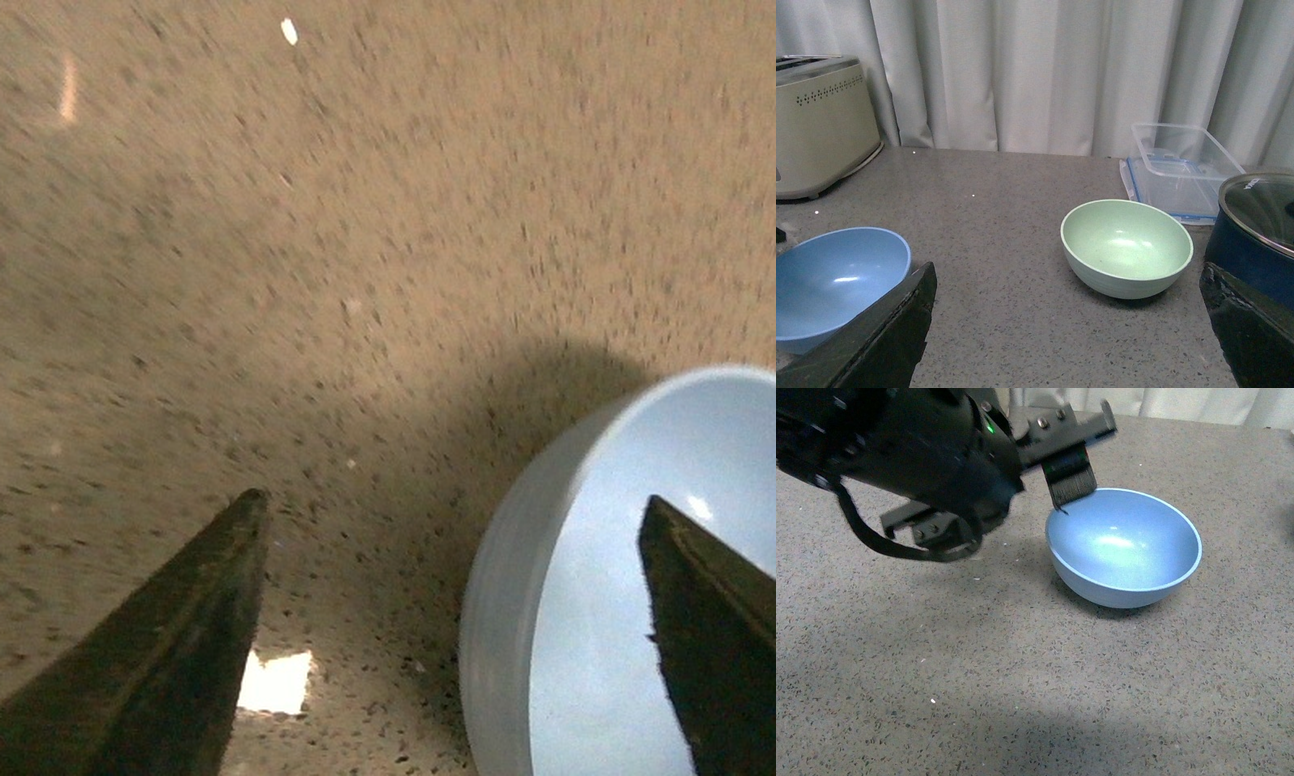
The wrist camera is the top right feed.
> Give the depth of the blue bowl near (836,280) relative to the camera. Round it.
Roughly 35 cm.
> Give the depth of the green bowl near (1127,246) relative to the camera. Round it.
Roughly 40 cm.
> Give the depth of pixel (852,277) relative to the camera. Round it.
Roughly 35 cm.
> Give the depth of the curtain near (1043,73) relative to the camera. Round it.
Roughly 59 cm.
